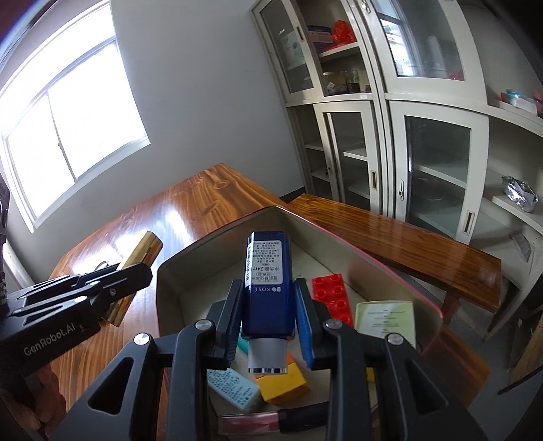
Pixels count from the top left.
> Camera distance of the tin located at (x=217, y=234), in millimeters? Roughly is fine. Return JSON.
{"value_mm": 262}
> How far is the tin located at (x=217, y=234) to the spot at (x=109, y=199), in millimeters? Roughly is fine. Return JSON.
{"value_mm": 1364}
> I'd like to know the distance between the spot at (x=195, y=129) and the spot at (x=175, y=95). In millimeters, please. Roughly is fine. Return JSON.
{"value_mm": 289}
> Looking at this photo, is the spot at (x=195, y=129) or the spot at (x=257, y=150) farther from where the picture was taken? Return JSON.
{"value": "spot at (x=257, y=150)"}
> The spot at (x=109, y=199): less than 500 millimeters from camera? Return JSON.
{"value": false}
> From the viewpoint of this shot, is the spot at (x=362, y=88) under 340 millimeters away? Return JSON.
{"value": false}
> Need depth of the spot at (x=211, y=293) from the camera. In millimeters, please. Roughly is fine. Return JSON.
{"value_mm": 253}
